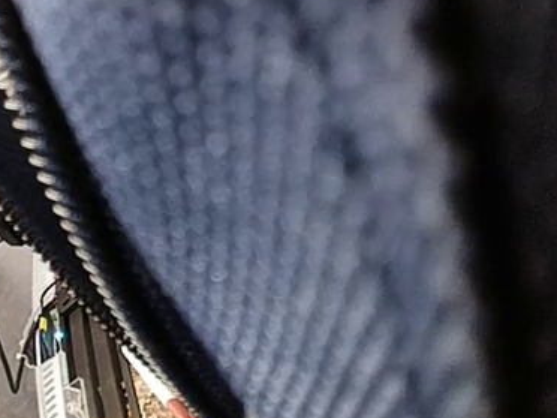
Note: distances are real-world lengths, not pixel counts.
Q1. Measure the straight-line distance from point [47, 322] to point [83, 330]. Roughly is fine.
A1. approx. 3 inches

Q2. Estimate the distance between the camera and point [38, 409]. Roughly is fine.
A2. approx. 18 inches

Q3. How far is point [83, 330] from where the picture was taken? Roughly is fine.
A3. approx. 19 inches

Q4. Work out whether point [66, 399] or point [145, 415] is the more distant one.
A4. point [66, 399]

